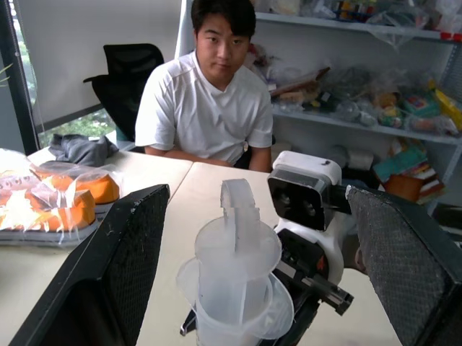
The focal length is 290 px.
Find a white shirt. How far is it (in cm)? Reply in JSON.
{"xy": [185, 114], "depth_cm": 94.9}
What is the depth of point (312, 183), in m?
0.190
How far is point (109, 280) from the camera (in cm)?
6.0
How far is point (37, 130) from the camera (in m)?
1.042
